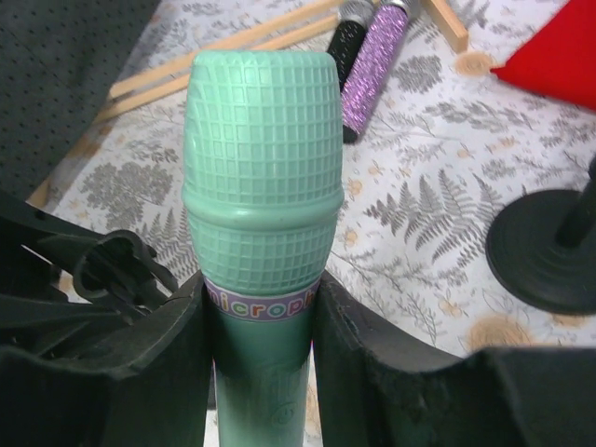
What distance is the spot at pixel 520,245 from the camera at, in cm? 34.2
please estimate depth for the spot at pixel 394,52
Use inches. 19.2
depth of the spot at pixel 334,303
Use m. 0.106
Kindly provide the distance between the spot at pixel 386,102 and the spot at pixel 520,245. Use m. 0.224
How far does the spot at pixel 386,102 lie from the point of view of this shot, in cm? 47.9
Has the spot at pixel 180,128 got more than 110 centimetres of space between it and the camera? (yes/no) no
